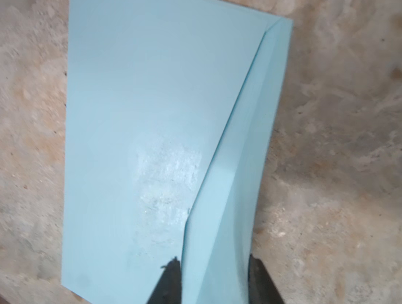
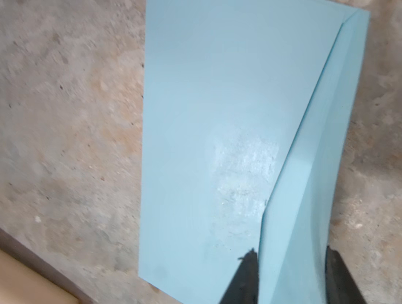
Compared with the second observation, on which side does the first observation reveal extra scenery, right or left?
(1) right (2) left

(1)

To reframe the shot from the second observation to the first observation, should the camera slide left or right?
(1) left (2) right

(2)

